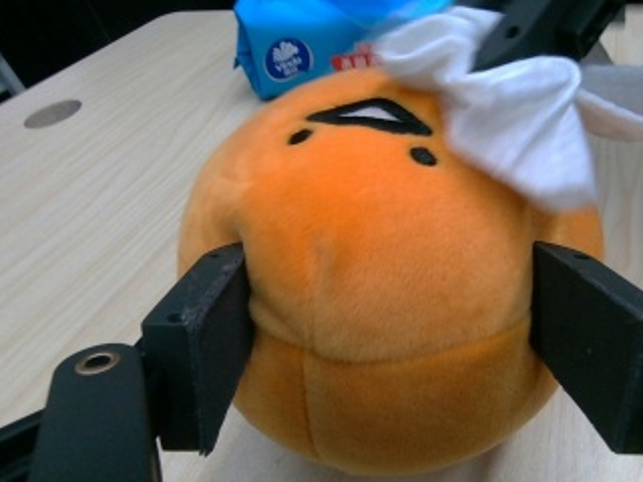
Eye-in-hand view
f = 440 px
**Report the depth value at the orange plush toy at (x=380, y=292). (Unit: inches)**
About 2.9 in

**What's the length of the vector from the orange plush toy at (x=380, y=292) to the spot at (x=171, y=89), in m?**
About 0.380 m

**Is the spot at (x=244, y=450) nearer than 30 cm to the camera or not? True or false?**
True

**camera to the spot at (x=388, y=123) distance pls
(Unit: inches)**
About 3.5 in

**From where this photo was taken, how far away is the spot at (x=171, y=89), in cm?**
About 39.6 cm

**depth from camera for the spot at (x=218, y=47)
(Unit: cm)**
About 45.0 cm

